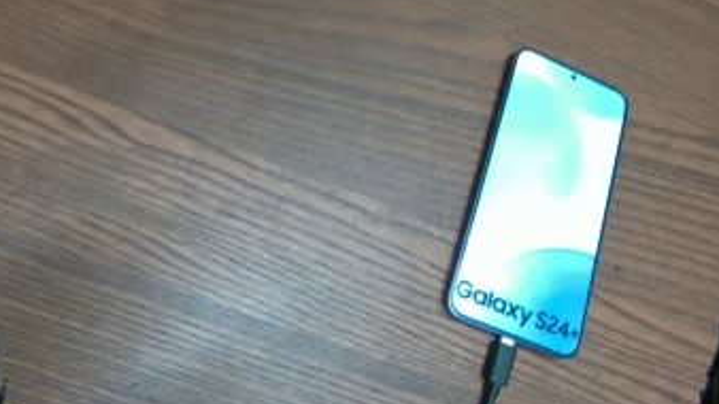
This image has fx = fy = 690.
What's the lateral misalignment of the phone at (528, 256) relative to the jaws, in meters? right 0.101 meters
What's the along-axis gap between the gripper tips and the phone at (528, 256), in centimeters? about 22.3 centimeters
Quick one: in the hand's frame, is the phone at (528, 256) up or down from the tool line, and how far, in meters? down 0.140 meters
